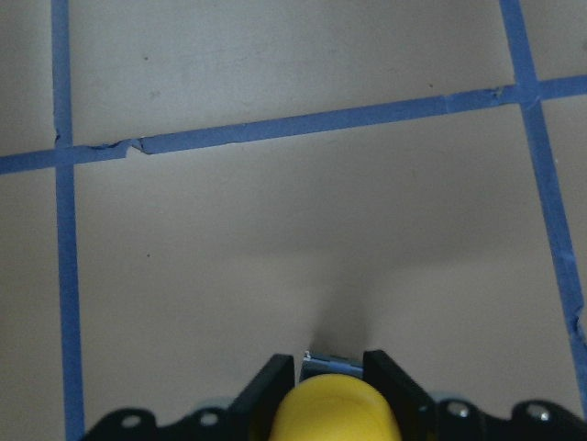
1. the spot at pixel <166, 347> vs the spot at pixel <337, 390>, which is further away
Reply in plain English.
I'd go with the spot at pixel <166, 347>.
2. From the camera's point of view, is the spot at pixel <408, 149> more than 50 centimetres away?
no
3. So is the spot at pixel <35, 201> further from the camera than 11 centimetres, would you say?
yes
4. Say whether the spot at pixel <302, 199> is located less than 15 centimetres from the camera that shot this.
no
5. Now find how far the spot at pixel <166, 347> is from the spot at pixel <170, 97>. Reply in plain English.
13.0 centimetres or so.
6. Could you estimate how far the spot at pixel <170, 97> is from the camera? Reply in plain English.
Looks like 23.0 centimetres.
7. What's the distance to the spot at pixel <166, 171> from the camera position? Reply in plain English.
Around 22.4 centimetres.
